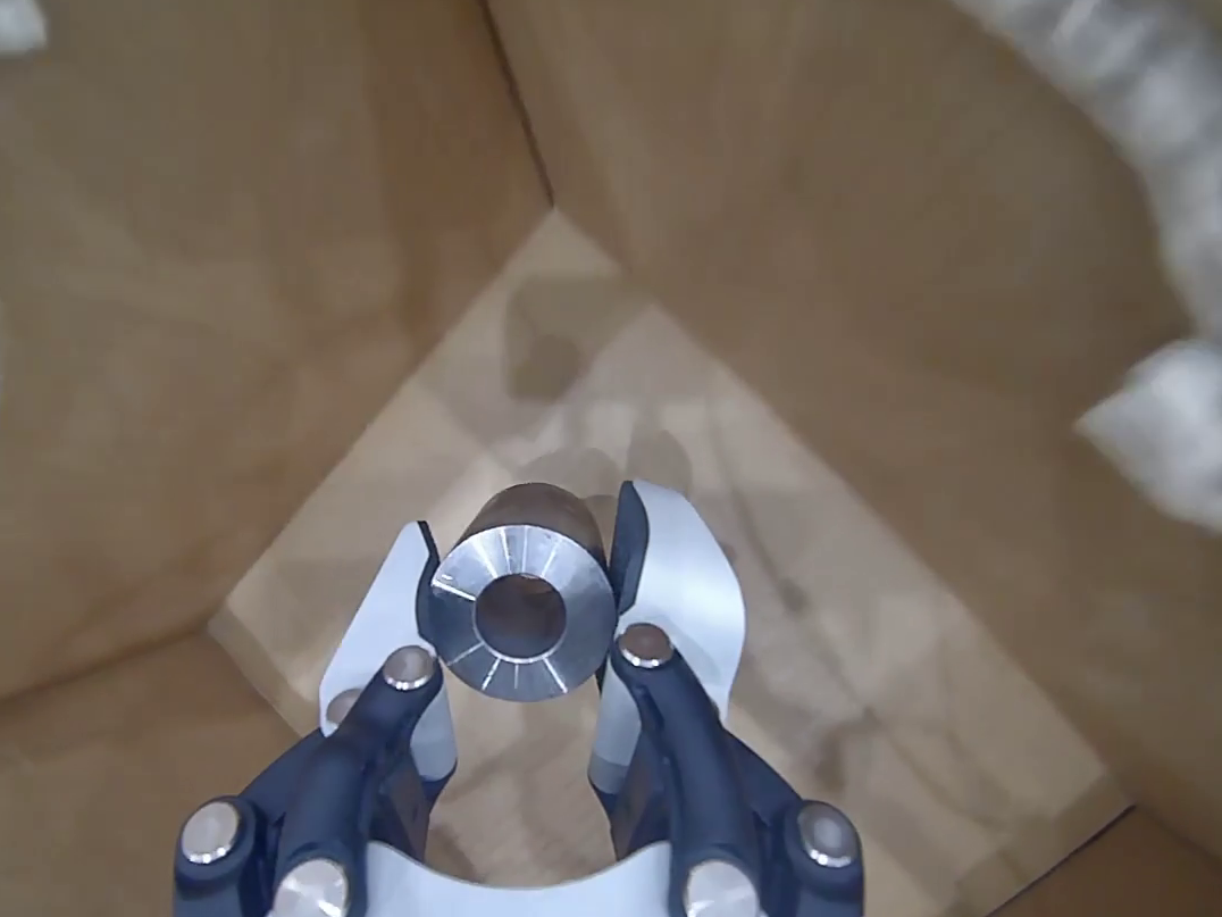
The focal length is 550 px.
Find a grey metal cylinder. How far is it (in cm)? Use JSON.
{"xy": [521, 616], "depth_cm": 10.3}
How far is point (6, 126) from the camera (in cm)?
6.4
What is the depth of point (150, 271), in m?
0.096
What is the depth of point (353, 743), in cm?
7.2
